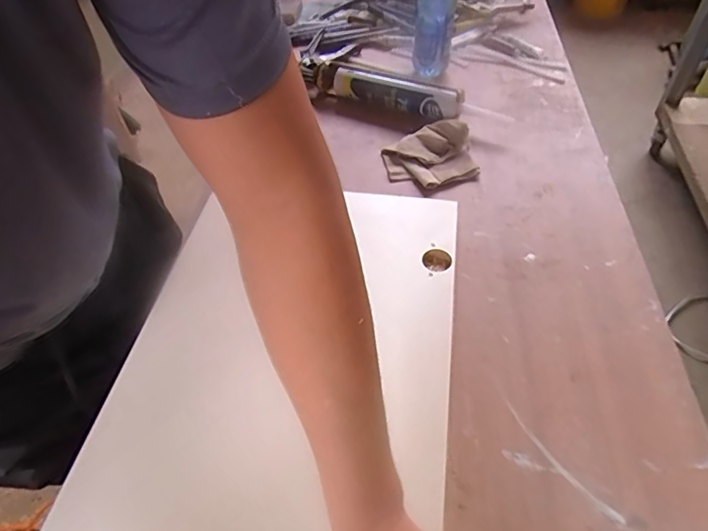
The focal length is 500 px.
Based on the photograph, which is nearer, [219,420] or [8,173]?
[8,173]

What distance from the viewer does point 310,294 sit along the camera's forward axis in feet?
1.119

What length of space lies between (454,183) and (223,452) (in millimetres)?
476

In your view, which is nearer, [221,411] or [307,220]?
[307,220]

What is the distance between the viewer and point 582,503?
45.4cm

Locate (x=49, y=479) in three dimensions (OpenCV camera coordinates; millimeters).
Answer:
(-379, 267, 623)

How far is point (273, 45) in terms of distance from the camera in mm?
285

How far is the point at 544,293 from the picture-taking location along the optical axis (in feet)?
1.986

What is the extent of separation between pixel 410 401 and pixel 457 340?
10.2 cm

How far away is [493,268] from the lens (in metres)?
0.632

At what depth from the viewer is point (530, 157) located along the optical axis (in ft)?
2.522

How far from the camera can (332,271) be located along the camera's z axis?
34.2 centimetres

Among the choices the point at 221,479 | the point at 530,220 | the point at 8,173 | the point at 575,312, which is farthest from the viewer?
the point at 530,220

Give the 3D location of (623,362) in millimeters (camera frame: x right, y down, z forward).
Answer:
(288, 104, 534)

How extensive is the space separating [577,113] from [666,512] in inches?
24.05

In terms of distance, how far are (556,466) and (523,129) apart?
55.7cm

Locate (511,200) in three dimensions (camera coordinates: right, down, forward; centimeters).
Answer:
(22.4, -9.2, 70.9)

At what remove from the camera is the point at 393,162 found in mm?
774

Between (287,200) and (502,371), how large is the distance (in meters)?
0.336

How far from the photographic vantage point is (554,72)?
35.82 inches

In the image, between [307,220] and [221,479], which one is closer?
[307,220]

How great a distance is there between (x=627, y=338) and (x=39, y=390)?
0.650 metres

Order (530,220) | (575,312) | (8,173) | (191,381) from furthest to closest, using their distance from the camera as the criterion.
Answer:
(530,220)
(575,312)
(191,381)
(8,173)
